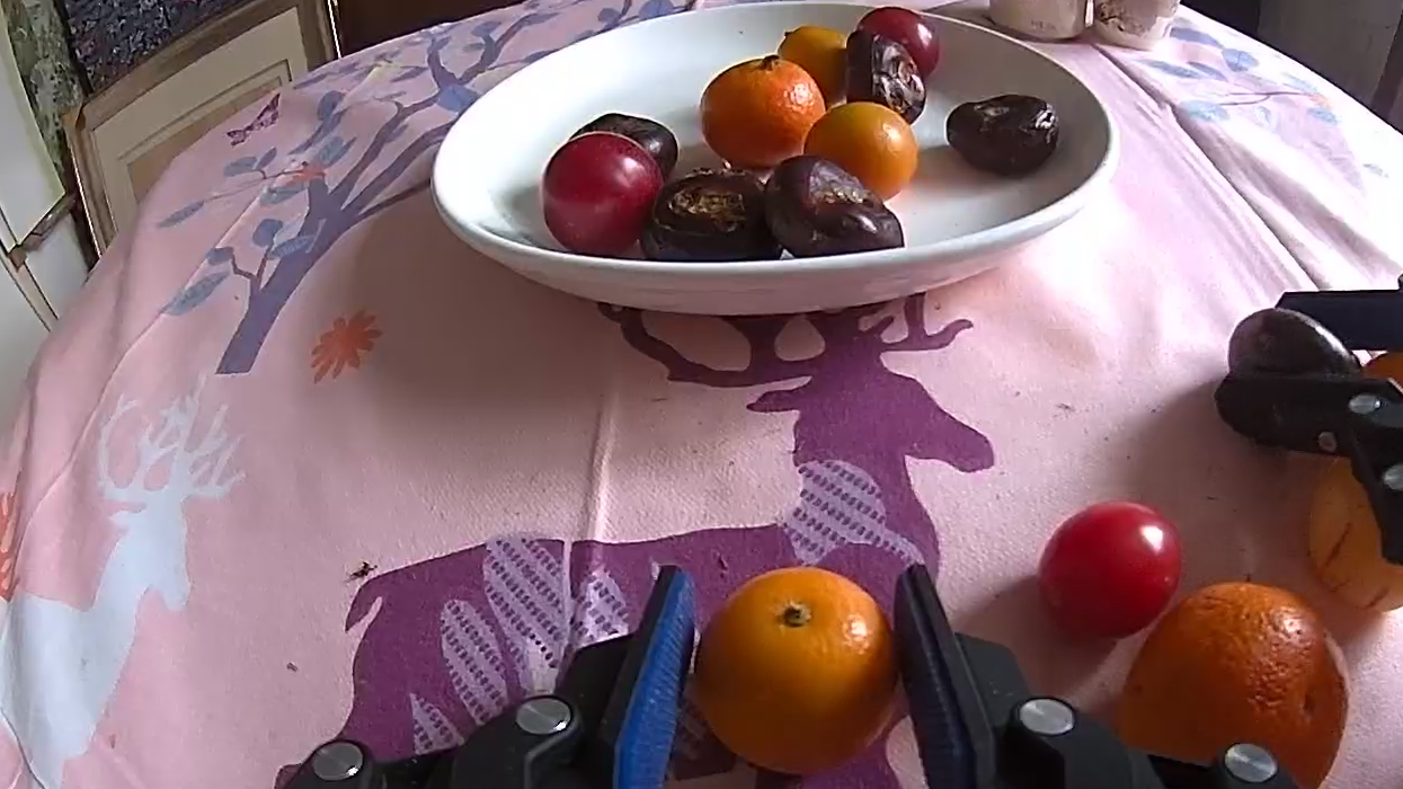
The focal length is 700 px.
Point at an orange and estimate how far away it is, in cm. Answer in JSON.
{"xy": [791, 679], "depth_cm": 10.0}
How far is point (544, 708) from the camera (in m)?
0.08
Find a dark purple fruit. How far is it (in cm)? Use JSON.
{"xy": [1004, 134], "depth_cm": 22.3}
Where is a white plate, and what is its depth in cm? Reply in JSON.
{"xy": [960, 215], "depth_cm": 22.2}
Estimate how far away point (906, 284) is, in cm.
17.0
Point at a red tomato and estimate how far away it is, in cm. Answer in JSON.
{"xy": [1111, 567], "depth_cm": 11.9}
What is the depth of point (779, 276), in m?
0.16
